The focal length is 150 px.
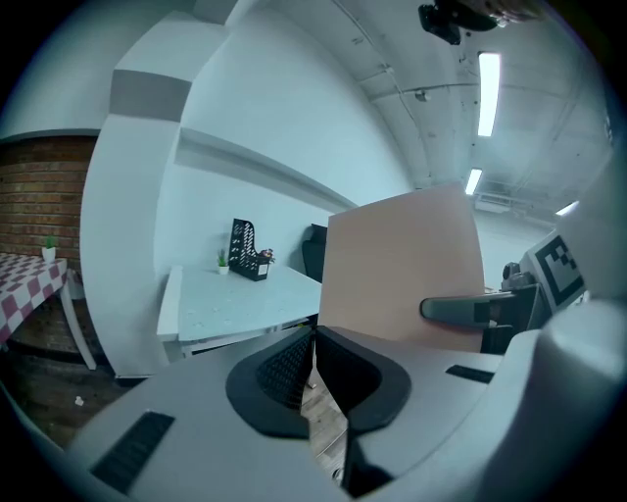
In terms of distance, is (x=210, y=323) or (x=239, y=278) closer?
(x=210, y=323)

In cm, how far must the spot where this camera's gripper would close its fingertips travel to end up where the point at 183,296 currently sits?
58.7

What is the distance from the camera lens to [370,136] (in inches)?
63.78

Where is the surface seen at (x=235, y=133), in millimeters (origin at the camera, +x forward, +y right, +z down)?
(645, -444, -666)

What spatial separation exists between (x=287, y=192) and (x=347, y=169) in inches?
27.67

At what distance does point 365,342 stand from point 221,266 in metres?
0.828

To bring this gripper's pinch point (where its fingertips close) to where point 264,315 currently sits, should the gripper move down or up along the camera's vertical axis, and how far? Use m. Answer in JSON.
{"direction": "down", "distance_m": 0.165}

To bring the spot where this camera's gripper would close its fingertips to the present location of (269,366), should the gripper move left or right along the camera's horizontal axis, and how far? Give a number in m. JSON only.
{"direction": "left", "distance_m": 0.030}

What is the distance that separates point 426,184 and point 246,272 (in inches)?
185.57

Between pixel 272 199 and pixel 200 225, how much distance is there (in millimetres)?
544

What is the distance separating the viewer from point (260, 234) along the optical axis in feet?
3.465

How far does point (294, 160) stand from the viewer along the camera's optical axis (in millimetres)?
949

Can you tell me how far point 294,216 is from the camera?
123.9cm

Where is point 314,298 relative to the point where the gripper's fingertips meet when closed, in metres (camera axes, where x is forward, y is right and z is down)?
(0.595, -0.004, 0.178)

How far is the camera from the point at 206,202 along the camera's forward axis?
76.0 cm

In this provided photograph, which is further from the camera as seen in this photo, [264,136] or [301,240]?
[301,240]

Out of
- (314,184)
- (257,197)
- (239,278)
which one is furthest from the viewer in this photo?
(314,184)

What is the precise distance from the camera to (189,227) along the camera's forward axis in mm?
719

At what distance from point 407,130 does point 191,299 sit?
339.2cm

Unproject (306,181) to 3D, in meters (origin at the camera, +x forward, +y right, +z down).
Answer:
(1.189, -0.069, -0.596)

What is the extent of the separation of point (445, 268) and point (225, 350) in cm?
21.9

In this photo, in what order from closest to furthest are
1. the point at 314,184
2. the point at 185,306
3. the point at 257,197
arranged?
the point at 185,306 → the point at 257,197 → the point at 314,184

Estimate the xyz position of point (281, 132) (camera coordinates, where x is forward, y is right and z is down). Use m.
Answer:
(0.831, -0.221, -0.806)

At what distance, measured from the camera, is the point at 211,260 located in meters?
0.841

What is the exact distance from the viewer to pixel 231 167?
0.814m

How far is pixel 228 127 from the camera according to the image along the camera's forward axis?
608mm

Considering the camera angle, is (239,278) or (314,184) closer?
(239,278)
